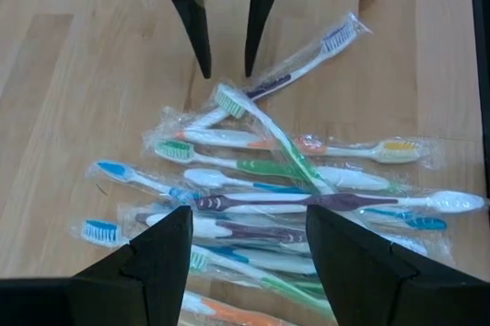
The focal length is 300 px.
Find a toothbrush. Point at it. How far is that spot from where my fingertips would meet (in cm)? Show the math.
Where the fingertips would meet: pixel (247, 215), depth ≈ 11.0 cm
Toothbrush: pixel (448, 202), depth ≈ 18.3 cm
Ahead = object depth − fingertip depth = 18.3 − 11.0 = 7.3 cm
Right of the fingertips ≈ 13.1 cm
Down from the fingertips ≈ 0.5 cm
Distance = √(ahead² + right² + down²) = √(7.3² + 13.1² + 0.5²) = 15.0 cm
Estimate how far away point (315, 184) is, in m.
0.205
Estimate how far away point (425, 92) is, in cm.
23.5
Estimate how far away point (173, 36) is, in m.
0.283
